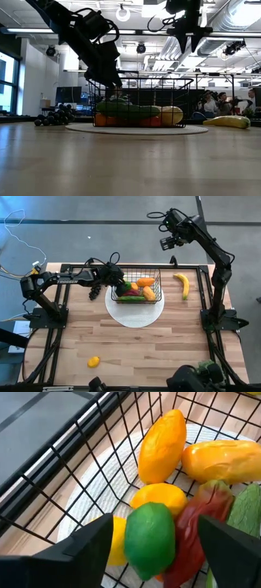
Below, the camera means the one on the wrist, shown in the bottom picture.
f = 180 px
finger alignment to the green lime located at (x=150, y=538):
0 cm left, then 3 cm down
gripper advance to level with the green lime located at (x=150, y=538):
3 cm
